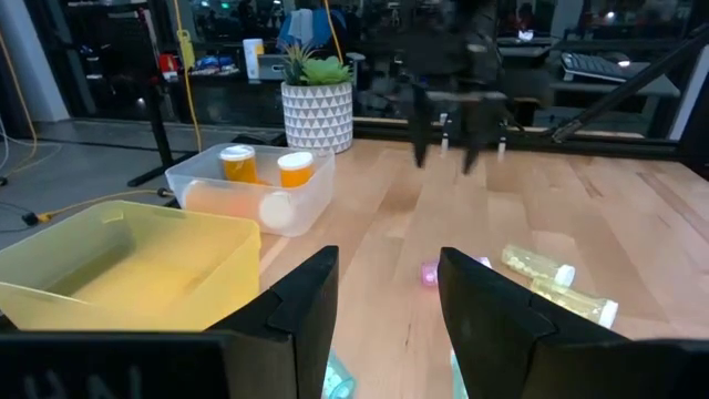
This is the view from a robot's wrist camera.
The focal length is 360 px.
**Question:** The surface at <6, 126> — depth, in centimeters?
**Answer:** That's 311.7cm.

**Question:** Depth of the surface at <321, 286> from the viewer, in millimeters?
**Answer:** Maybe 80mm.

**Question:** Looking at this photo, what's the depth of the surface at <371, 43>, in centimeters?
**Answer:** Its depth is about 312.5cm.

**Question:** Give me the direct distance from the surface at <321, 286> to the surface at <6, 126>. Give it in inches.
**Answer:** Estimated: 172.3in.

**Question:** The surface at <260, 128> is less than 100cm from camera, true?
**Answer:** No.

